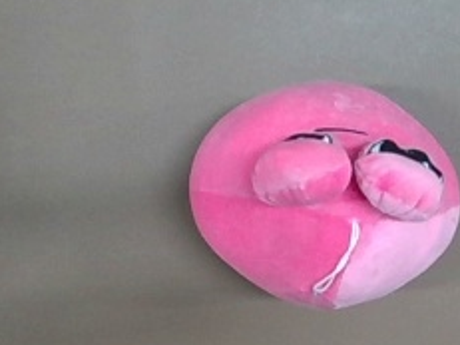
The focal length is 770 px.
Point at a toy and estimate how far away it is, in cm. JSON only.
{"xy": [323, 192], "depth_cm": 42.5}
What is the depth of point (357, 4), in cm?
58.6
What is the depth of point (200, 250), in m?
0.618
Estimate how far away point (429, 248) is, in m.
0.505
